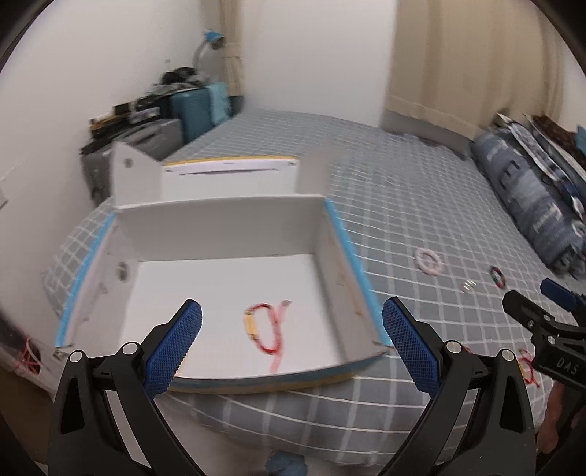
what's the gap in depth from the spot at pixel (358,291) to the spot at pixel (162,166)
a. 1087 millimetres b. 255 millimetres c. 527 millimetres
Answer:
b.
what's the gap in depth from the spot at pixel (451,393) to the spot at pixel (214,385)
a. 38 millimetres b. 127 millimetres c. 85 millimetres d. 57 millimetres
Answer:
b.
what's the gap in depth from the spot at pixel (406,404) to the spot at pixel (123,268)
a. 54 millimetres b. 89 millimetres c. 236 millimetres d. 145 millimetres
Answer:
b.
